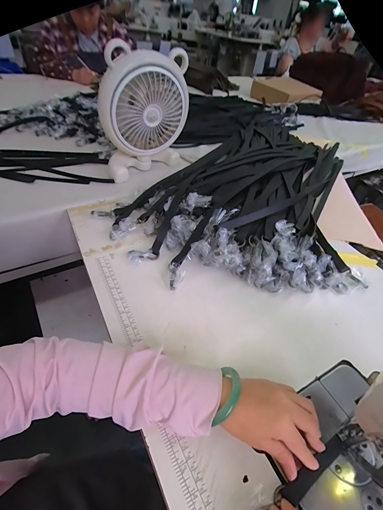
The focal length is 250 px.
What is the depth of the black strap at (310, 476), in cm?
27.4
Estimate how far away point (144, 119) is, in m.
0.570
